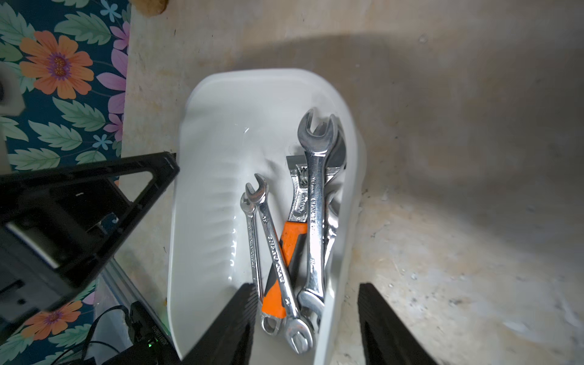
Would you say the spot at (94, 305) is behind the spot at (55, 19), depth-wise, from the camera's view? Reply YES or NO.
YES
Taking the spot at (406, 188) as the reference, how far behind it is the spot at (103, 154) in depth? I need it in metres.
0.310 metres.
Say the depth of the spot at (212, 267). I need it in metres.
Depth: 0.229 metres.
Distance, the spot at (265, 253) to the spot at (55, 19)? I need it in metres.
0.547 metres or so.
